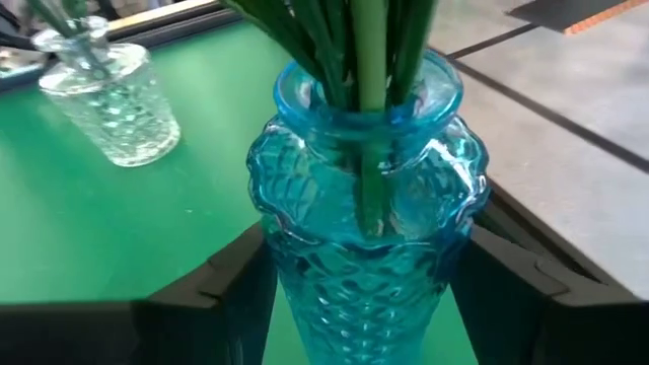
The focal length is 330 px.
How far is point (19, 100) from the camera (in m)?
0.374
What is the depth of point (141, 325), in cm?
3.8
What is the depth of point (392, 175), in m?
0.070
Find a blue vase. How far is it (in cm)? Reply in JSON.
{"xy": [366, 282], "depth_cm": 7.5}
